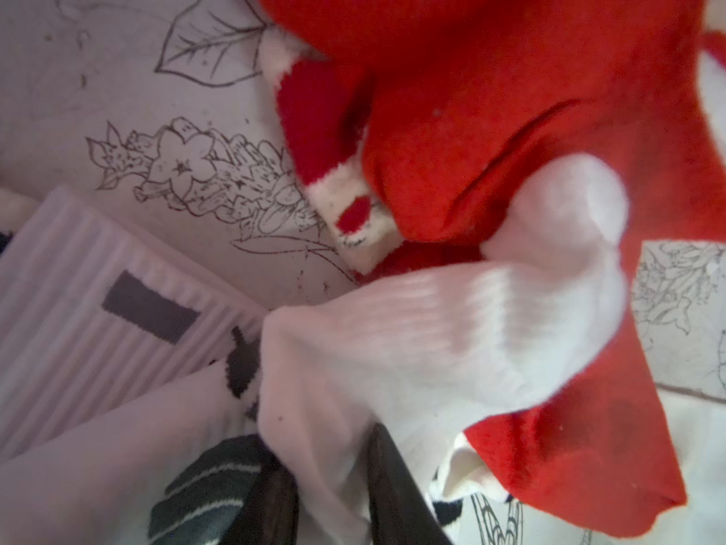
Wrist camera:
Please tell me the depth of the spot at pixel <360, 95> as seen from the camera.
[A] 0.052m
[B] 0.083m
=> [B] 0.083m
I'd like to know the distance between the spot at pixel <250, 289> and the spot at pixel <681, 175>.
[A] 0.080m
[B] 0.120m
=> [B] 0.120m
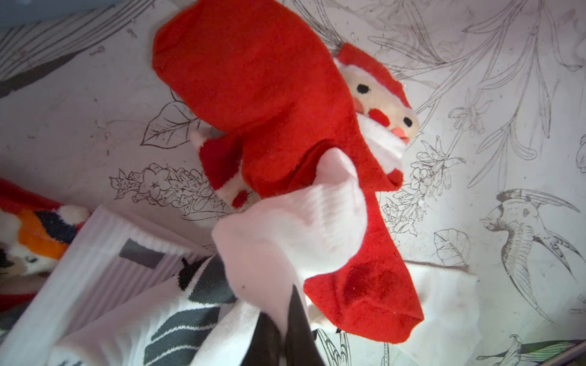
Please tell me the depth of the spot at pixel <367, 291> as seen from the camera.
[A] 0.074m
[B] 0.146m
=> [B] 0.146m
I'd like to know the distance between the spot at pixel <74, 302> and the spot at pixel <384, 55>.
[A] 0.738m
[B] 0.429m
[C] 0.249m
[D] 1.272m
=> [C] 0.249m
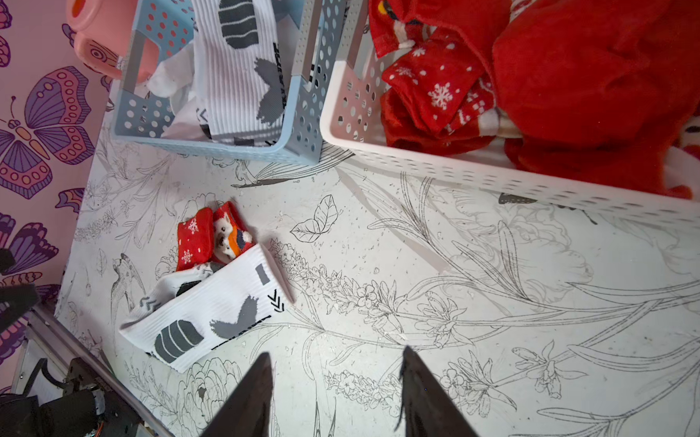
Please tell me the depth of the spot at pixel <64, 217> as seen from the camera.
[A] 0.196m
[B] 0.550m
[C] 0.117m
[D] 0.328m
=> [B] 0.550m
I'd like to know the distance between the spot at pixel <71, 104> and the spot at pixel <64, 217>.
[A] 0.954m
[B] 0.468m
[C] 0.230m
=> [C] 0.230m
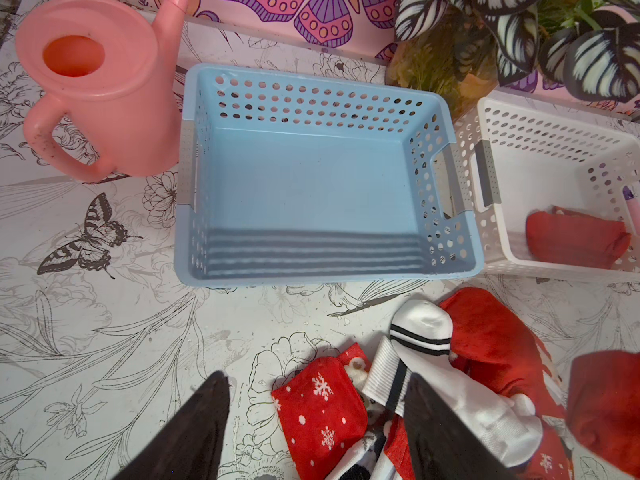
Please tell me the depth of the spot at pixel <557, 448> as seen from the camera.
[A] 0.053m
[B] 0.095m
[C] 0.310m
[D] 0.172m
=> [C] 0.310m
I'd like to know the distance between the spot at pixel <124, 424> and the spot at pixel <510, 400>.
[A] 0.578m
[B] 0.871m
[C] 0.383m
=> [C] 0.383m
